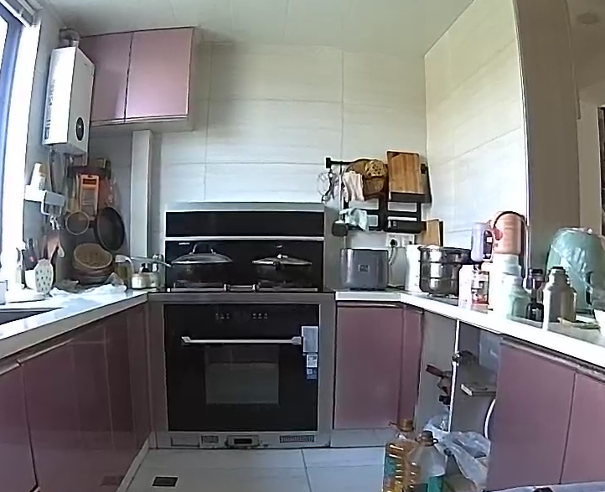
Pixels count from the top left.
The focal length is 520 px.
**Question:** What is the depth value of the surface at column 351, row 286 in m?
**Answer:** 2.64 meters

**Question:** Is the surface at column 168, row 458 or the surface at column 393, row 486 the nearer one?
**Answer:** The surface at column 393, row 486

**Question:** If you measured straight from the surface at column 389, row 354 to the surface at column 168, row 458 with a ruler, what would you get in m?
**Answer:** 1.20 meters

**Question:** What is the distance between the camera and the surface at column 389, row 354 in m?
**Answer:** 2.48 meters

